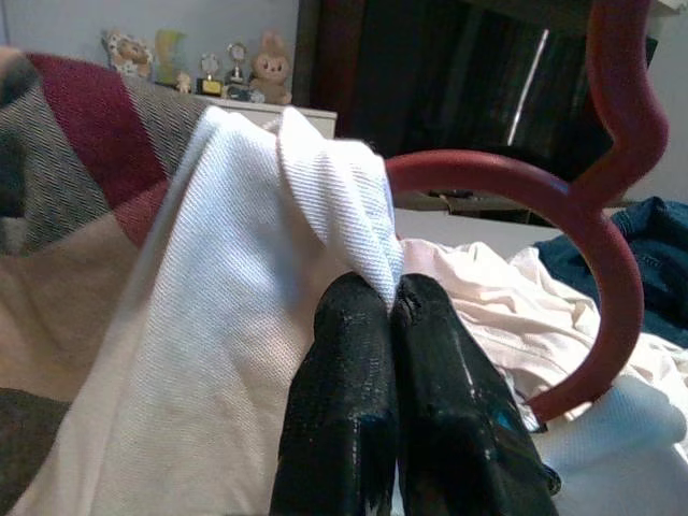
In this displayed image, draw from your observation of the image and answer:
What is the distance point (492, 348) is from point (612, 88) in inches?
13.73

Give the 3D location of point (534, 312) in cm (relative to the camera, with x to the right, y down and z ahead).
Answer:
(17.9, 5.2, 41.5)

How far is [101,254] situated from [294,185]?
59 mm

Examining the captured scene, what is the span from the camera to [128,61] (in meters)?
1.246

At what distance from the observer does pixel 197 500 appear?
0.360ft

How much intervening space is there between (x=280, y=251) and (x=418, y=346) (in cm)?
4.4

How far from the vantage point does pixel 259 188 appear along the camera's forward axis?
0.097 meters

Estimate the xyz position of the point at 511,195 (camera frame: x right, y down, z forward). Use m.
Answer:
(0.039, -0.015, 0.103)

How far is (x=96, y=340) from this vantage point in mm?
129

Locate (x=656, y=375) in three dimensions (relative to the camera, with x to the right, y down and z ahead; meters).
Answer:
(0.269, 0.103, 0.377)

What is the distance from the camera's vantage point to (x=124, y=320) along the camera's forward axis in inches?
4.50

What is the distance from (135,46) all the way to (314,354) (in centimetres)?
148.8

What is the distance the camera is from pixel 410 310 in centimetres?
7.8

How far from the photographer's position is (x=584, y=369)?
139 millimetres

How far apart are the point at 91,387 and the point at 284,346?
0.208 ft

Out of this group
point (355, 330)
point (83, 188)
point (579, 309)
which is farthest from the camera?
point (579, 309)

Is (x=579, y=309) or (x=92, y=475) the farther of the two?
(x=579, y=309)

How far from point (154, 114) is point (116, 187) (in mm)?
19

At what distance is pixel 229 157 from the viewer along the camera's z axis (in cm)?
9.6

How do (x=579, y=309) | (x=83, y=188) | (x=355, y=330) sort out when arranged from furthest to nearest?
1. (x=579, y=309)
2. (x=83, y=188)
3. (x=355, y=330)

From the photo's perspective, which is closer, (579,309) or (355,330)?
(355,330)

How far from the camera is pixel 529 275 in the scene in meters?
0.506

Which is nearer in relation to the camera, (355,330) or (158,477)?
(355,330)
